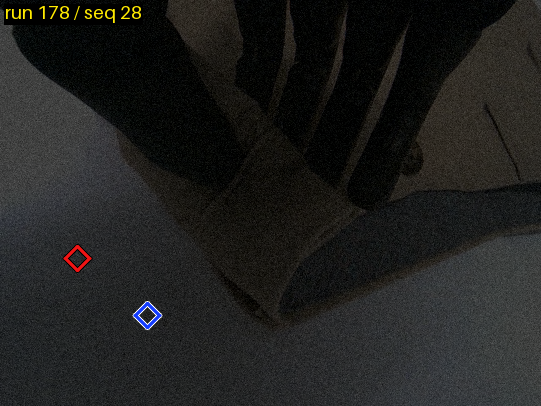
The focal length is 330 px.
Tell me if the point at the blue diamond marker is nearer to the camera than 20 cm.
yes
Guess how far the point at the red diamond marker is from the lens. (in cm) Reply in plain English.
The image puts the point at the red diamond marker at a depth of 11.0 cm.
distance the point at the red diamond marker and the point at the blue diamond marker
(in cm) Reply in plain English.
The actual distance between the point at the red diamond marker and the point at the blue diamond marker is close to 3.0 cm.
